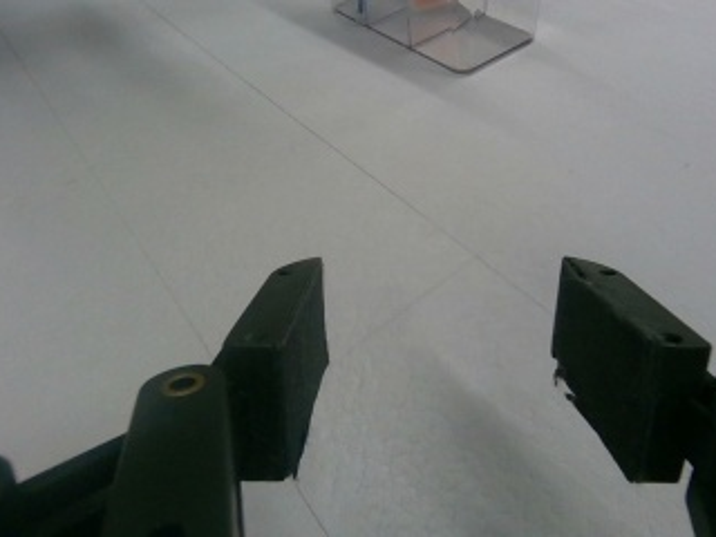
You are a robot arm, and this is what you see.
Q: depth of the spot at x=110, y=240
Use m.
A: roughly 0.207 meters
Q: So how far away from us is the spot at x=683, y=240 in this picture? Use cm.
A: roughly 16.6 centimeters
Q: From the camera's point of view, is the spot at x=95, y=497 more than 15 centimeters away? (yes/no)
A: no
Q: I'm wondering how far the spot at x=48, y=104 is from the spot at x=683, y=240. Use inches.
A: roughly 12.8 inches
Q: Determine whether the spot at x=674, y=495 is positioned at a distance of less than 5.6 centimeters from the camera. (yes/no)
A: no
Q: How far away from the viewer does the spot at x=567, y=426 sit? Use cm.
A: roughly 13.3 centimeters
